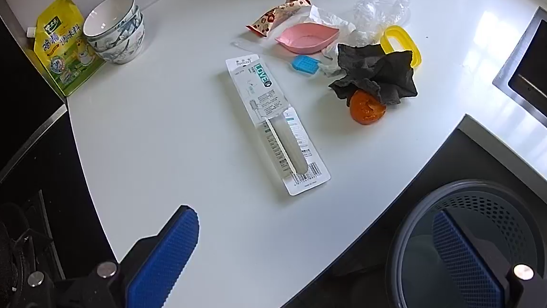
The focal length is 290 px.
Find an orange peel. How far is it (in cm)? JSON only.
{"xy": [366, 108], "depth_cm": 35.7}
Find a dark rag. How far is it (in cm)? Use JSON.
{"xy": [376, 75], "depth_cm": 35.1}
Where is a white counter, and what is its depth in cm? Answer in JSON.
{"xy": [202, 189], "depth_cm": 33.1}
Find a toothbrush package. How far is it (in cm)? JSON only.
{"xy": [276, 125], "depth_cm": 35.7}
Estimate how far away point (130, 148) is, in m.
0.37
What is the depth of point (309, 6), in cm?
49.4
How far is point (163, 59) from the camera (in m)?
0.47
